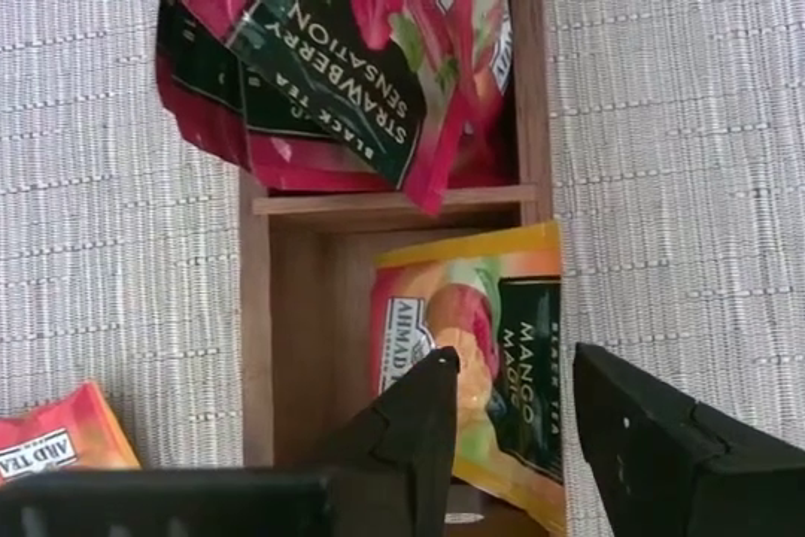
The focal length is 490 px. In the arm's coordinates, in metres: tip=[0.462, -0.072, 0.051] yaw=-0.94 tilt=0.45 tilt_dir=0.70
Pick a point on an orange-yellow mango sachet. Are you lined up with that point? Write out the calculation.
Orange-yellow mango sachet: at (485, 351)
Going straight down, the gripper lands at: (510, 357)
Offset right in the image ≈ -0.007 m
Offset up in the image ≈ 0.001 m
Image right, in the arm's axes = (cos(yaw), sin(yaw)) = (cos(-0.94), sin(-0.94)) = (0.590, -0.808)
Image up, in the arm's axes = (-sin(yaw), cos(yaw)) = (0.808, 0.590)
Move = offset right × image right + offset up × image up = -0.007 × (0.590, -0.808) + 0.001 × (0.808, 0.590) = (-0.003, 0.006) m
New position = tip + move = (0.462, -0.072) + (-0.003, 0.006) = (0.459, -0.066) m
Length of the move = √((-0.003)² + 0.006²) = 0.007 m
Lined up (within 0.02 m)? 0.007 < 0.02, so yes
